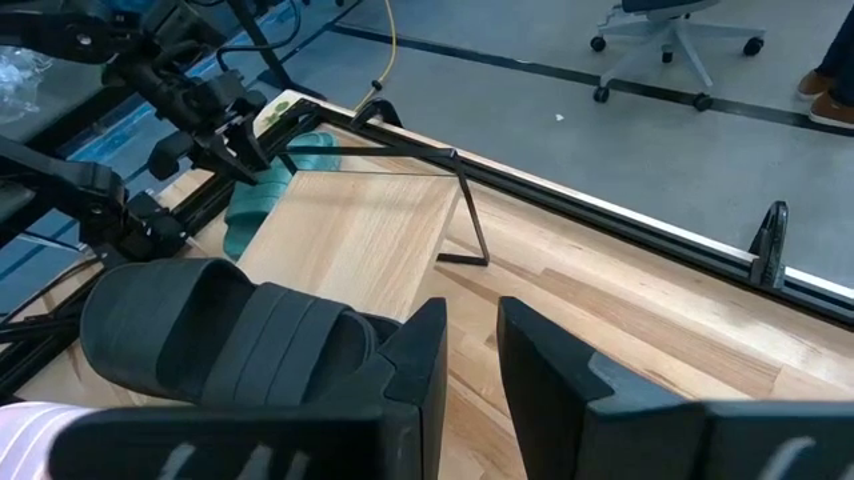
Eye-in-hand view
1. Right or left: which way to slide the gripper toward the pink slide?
left
